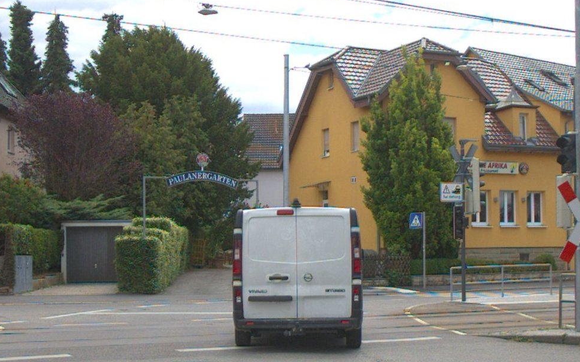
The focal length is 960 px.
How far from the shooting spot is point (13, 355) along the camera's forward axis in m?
12.6

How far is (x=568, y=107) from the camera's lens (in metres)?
47.0

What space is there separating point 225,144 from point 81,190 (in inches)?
542

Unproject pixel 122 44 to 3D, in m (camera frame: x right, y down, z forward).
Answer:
(-9.53, -7.43, 55.03)

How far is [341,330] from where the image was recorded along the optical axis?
514 inches

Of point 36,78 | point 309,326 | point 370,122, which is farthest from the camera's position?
point 36,78

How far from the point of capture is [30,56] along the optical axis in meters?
68.8

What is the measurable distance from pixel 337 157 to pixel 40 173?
13.7 m

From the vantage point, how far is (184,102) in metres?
52.2

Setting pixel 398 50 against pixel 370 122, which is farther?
pixel 398 50

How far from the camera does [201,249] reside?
174ft

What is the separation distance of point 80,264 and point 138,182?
7575 mm

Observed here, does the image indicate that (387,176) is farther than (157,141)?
No

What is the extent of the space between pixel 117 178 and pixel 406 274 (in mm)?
13449

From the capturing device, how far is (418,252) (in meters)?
41.5

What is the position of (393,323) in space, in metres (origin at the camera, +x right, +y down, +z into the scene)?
(2.06, 2.70, 19.03)

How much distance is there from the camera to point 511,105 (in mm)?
45648

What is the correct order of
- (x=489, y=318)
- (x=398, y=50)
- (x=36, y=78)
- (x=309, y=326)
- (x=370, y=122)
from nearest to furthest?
(x=309, y=326), (x=489, y=318), (x=370, y=122), (x=398, y=50), (x=36, y=78)

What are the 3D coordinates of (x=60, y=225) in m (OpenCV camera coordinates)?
(-9.28, 1.71, 38.72)

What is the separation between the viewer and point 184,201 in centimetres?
4862

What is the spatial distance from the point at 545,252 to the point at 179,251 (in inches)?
688

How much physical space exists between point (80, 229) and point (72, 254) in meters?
1.04

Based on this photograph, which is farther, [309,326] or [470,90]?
[470,90]
